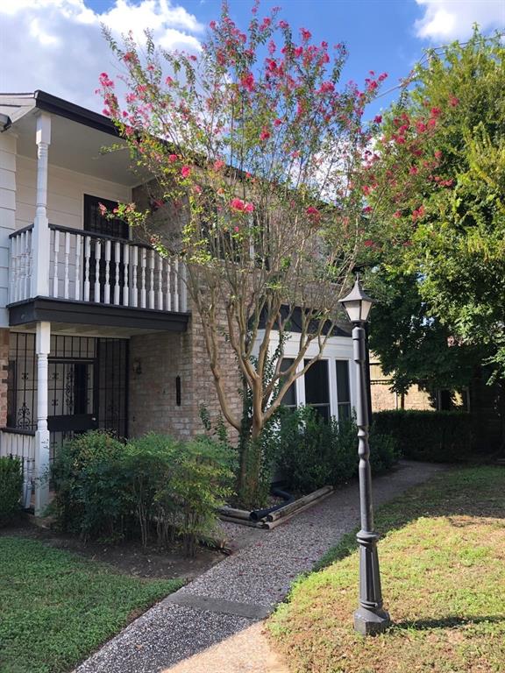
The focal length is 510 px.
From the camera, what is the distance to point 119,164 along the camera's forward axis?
921 cm

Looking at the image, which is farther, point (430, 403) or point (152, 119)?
point (430, 403)

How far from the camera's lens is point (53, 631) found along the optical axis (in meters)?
3.88

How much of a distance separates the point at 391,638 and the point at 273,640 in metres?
0.86

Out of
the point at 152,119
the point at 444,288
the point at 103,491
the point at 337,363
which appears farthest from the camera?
the point at 337,363

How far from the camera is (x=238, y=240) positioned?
6859 millimetres

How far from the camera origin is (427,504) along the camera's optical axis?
782cm

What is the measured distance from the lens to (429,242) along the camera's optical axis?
26.7 feet

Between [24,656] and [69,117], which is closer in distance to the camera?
[24,656]

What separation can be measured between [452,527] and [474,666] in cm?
332

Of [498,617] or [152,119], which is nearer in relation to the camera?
[498,617]

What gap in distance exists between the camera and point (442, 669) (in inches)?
128

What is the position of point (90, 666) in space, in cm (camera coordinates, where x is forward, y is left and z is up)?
(349, 111, -226)

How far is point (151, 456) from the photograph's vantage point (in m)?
5.79

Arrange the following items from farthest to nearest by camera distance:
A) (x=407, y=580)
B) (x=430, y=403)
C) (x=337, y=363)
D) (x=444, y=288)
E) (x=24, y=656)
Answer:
(x=430, y=403)
(x=337, y=363)
(x=444, y=288)
(x=407, y=580)
(x=24, y=656)

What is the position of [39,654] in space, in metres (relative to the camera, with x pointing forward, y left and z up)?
(3.55, 1.49, -2.22)

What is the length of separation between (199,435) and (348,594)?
3.38 m

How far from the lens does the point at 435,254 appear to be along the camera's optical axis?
8242mm

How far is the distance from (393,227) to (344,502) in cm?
444

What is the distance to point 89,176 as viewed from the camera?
966cm

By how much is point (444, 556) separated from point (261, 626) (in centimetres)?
230

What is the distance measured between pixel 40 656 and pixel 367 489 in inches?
105

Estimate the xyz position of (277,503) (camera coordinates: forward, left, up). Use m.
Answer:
(7.96, -0.39, -2.62)
